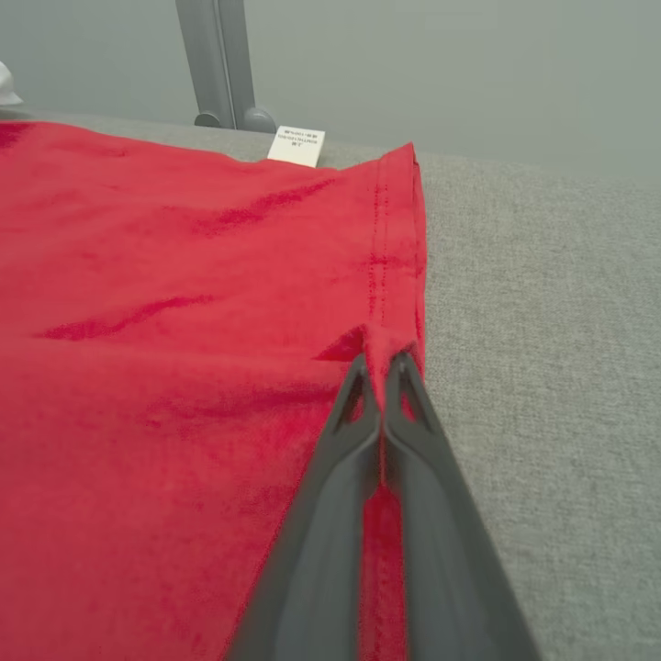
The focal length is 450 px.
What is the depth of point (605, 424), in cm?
14.7
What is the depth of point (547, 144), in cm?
54.4
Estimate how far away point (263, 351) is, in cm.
14.0
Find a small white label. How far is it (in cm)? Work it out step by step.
Location: (295, 144)
Edge pixels: (273, 140), (320, 150)
Span in the image = sqrt((320 - 273)**2 + (150 - 140)**2) = 48 px
Physical span ~ 2.7 cm
Distance from the camera = focal length * physical span / span in the image = 450 * 2.7 / 48 = 25.3 cm
